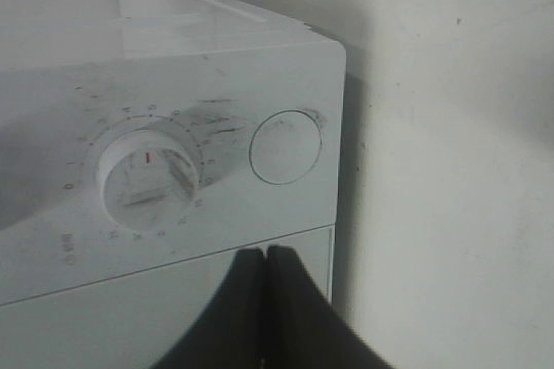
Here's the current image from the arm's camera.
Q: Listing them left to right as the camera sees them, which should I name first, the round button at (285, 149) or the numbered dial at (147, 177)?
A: the numbered dial
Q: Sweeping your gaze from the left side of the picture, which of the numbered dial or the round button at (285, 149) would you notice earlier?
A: the numbered dial
